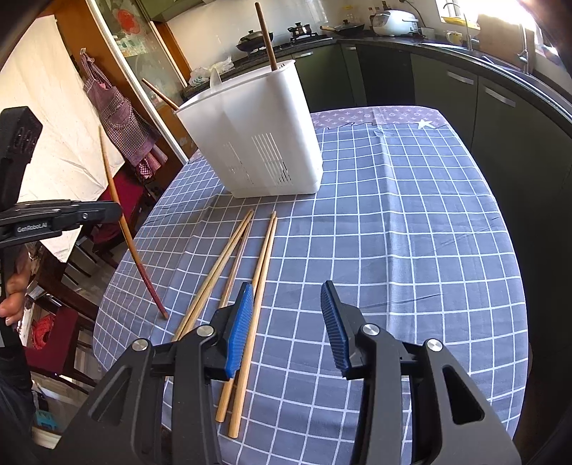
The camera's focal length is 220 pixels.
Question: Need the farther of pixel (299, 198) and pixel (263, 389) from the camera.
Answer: pixel (299, 198)

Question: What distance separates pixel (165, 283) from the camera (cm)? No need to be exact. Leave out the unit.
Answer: 27

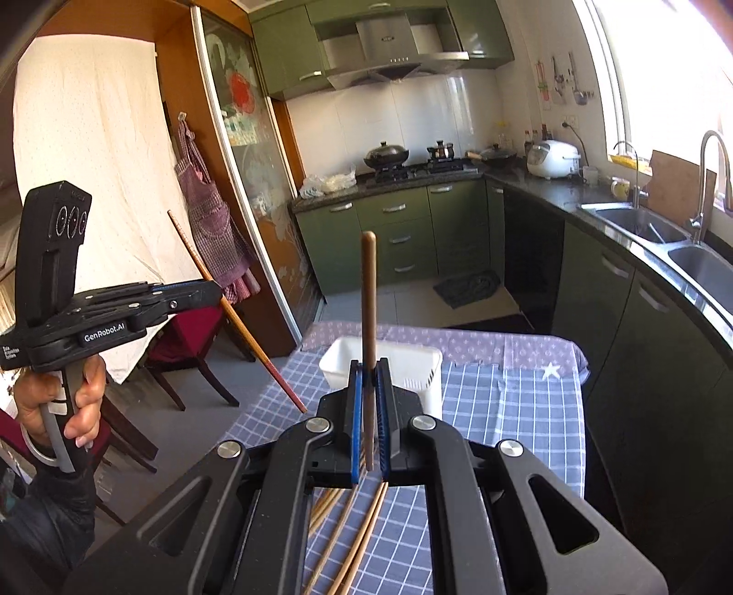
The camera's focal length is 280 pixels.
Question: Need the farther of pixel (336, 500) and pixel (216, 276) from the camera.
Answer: pixel (216, 276)

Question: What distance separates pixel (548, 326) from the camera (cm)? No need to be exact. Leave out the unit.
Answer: 116

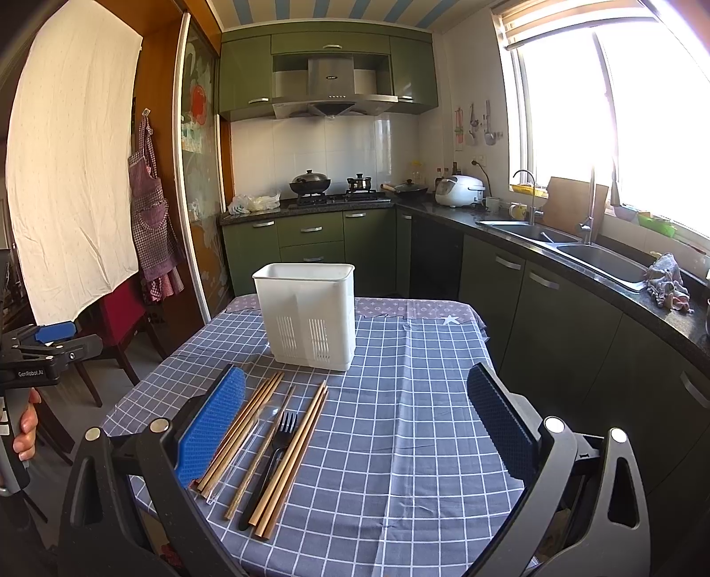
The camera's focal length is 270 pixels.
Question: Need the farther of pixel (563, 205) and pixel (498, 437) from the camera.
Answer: pixel (563, 205)

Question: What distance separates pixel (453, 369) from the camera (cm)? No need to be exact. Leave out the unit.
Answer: 41

